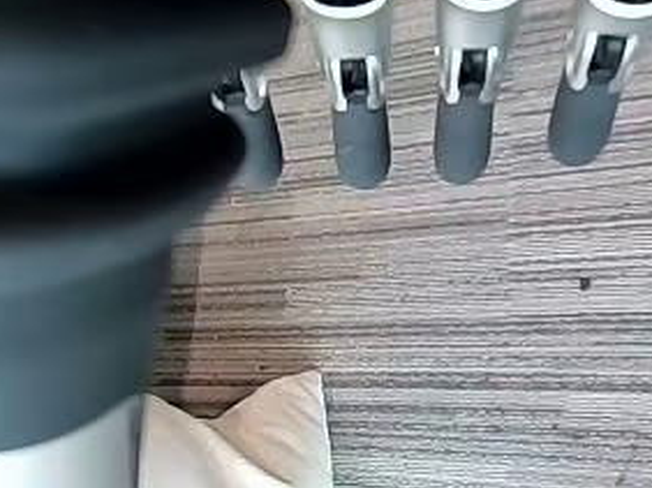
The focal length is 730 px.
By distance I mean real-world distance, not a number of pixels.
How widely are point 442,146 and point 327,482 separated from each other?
0.503 meters

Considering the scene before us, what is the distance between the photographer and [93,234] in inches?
2.98

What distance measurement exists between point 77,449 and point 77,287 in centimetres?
3.1

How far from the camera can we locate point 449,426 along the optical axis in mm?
627

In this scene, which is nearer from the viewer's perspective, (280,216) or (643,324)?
(643,324)

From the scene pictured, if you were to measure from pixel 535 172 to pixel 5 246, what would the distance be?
2.043 ft

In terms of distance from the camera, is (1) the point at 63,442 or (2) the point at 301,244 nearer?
(1) the point at 63,442

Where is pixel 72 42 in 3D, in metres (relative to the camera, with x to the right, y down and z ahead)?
(-0.019, -0.015, 0.056)

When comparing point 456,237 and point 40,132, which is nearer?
point 40,132

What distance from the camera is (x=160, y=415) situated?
565 millimetres

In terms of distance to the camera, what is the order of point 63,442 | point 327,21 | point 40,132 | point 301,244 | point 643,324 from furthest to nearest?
point 301,244
point 643,324
point 327,21
point 63,442
point 40,132

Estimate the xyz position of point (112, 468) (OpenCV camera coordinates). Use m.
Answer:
(-0.034, 0.036, 0.114)

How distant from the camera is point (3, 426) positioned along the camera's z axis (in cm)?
9.6

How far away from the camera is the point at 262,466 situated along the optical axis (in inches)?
23.10

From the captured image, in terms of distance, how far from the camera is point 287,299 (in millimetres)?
719

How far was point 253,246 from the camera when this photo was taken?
0.751 meters

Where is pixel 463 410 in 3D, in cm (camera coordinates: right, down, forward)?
(12.1, 14.5, 62.6)

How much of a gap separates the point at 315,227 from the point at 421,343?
0.160 meters

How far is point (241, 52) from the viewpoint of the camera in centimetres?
6.8

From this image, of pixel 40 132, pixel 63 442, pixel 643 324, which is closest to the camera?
pixel 40 132

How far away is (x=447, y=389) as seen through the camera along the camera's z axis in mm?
637

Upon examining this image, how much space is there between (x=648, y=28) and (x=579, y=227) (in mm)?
511

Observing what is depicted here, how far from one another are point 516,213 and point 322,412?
0.825ft
